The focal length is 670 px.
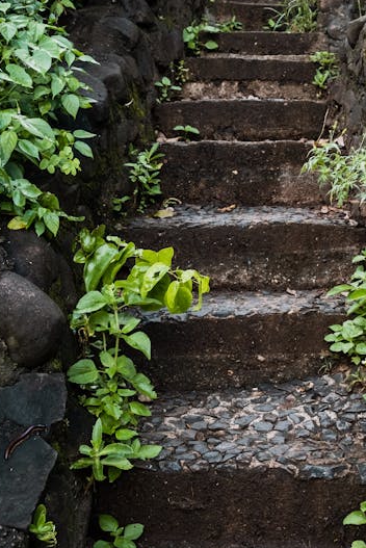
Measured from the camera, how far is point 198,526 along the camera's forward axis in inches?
78.7

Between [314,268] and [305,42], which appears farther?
[305,42]

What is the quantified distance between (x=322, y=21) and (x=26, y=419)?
3060 mm

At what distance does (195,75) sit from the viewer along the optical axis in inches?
147

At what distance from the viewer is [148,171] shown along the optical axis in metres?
3.00

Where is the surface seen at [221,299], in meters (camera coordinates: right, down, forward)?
(0.15, 0.10, 2.59)

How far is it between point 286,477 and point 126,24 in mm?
2219

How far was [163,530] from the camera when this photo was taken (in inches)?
79.2

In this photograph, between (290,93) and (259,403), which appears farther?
(290,93)

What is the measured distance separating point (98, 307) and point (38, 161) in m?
0.47

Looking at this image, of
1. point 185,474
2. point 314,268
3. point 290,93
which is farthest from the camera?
point 290,93

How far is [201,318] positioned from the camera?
2.41 m

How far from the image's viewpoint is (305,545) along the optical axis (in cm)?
195

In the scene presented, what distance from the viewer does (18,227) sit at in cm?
199

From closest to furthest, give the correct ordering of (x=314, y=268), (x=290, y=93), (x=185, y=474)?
(x=185, y=474), (x=314, y=268), (x=290, y=93)

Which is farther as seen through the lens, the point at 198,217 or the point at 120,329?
the point at 198,217

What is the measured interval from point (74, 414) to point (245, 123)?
1905mm

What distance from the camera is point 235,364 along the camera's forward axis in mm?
2422

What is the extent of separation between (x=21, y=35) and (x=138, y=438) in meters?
1.30

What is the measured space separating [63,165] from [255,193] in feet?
4.03

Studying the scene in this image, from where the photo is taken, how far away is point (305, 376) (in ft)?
7.87

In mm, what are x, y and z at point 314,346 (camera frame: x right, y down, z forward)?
(476, 259, 2412)

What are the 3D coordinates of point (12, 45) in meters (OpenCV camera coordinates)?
(-0.53, -0.72, 2.11)
